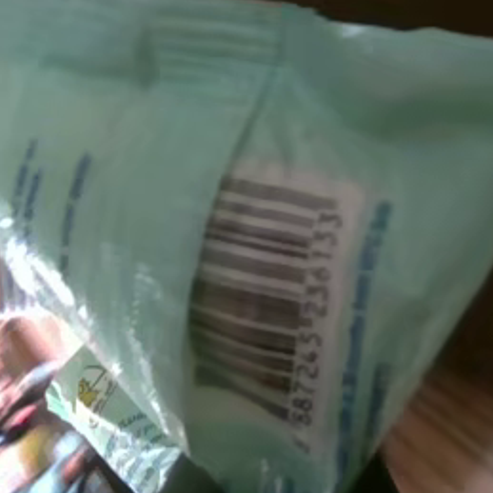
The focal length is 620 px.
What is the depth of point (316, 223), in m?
0.064
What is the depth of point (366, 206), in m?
0.062
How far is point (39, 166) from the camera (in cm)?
8.4
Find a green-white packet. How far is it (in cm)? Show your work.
Position in the image: (254, 170)
Edge pixels: (180, 446), (250, 0)
Apparent span = sqrt((250 - 180)^2 + (446 - 0)^2) = 451 px
Actual span ≈ 5.3 cm
Depth = focal length * actual span / apparent span = 620 * 5.3 / 451 = 7.3 cm
